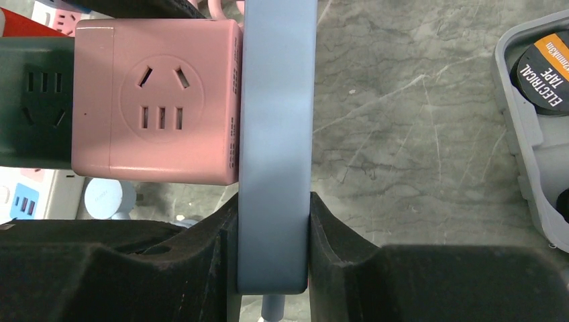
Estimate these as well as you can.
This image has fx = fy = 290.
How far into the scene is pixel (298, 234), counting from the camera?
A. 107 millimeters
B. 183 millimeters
A. 107 millimeters
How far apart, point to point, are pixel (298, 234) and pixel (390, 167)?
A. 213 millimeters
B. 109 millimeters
B. 109 millimeters
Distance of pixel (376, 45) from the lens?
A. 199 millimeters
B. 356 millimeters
A. 199 millimeters
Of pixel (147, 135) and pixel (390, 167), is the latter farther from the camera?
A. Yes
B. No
A. Yes
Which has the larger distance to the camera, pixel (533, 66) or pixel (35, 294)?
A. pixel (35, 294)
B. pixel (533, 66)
B. pixel (533, 66)
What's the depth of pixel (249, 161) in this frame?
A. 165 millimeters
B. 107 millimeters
B. 107 millimeters
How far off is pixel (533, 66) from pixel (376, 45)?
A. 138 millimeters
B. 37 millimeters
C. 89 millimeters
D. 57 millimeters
C. 89 millimeters
